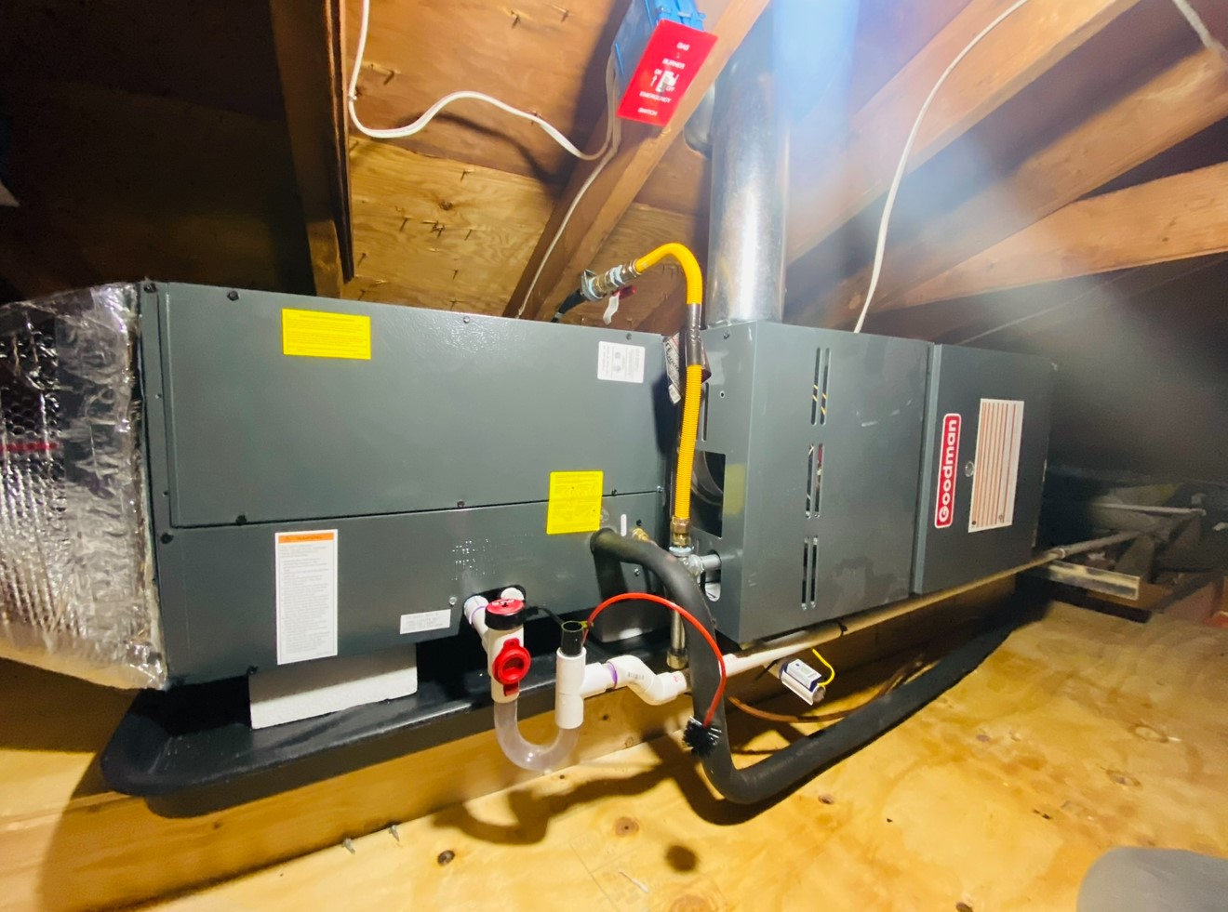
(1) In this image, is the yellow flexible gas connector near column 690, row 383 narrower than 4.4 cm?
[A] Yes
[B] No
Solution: A
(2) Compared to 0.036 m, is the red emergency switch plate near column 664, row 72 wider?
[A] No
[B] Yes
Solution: B
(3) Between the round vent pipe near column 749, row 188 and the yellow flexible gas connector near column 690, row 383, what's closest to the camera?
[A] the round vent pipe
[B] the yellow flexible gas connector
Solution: B
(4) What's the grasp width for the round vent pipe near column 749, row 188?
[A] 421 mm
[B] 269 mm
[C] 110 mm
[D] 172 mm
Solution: C
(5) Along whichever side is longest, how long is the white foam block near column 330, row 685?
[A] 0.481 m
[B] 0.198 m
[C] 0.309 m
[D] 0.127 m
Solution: B
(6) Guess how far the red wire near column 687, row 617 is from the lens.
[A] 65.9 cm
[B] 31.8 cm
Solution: A
